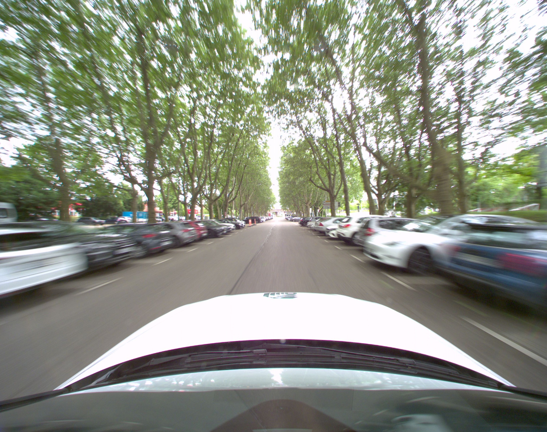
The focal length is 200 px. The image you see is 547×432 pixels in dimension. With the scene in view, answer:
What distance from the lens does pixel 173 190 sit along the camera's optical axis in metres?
42.1

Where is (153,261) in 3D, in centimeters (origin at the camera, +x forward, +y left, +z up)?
(737, 446, -165)

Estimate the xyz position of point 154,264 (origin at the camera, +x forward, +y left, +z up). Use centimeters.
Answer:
(673, 404, -161)

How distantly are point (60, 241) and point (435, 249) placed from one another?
28.4 feet

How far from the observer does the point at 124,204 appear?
48.9 meters

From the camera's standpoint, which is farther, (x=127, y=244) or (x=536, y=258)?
(x=127, y=244)

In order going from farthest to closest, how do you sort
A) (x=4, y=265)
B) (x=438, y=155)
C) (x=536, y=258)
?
(x=438, y=155) > (x=4, y=265) > (x=536, y=258)

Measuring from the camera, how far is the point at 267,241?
12163mm

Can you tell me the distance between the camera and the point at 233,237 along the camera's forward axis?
1542 centimetres

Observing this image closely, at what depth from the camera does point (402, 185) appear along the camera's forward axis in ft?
115

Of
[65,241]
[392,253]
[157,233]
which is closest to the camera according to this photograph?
[65,241]

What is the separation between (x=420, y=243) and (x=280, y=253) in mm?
4649

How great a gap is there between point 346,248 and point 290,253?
2.81 meters

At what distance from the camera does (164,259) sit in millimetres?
7715

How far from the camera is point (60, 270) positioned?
4106mm

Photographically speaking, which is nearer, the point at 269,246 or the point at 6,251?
the point at 6,251

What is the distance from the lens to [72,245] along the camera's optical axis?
4412mm

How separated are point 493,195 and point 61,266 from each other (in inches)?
1772

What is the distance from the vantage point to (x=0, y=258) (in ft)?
11.0

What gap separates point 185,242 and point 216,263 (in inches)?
206

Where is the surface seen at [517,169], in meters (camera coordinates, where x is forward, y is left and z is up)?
(38.24, -44.85, 8.43)

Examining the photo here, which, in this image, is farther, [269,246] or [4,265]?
[269,246]

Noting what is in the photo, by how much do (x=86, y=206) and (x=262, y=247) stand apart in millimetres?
46845
